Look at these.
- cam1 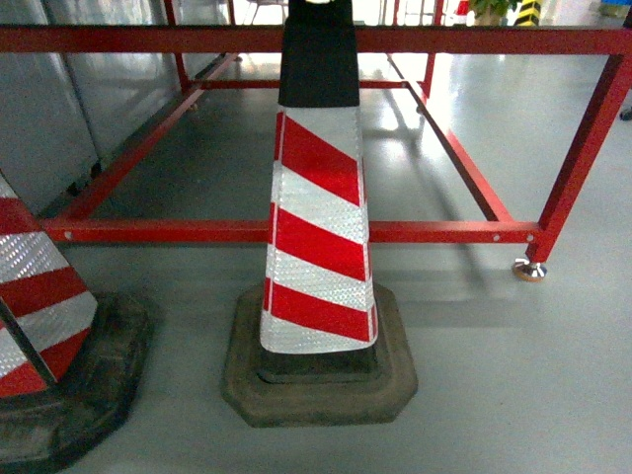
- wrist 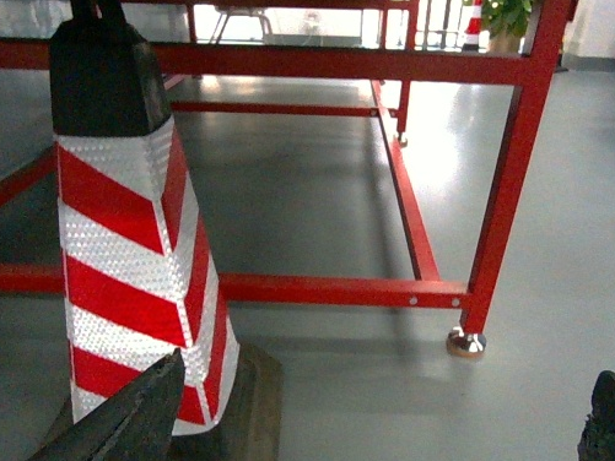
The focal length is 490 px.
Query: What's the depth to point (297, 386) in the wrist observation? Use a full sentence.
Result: Looking through the camera, point (297, 386) in the wrist observation is about 87.2 centimetres away.
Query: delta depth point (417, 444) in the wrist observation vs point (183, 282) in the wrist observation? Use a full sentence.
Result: Point (417, 444) in the wrist observation is farther from the camera than point (183, 282) in the wrist observation by 17.8 centimetres.
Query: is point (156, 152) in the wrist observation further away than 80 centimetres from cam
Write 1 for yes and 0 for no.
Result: 0
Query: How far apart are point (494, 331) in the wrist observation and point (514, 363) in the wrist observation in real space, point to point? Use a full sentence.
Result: A string stretched from point (494, 331) in the wrist observation to point (514, 363) in the wrist observation would measure 9.4 centimetres.
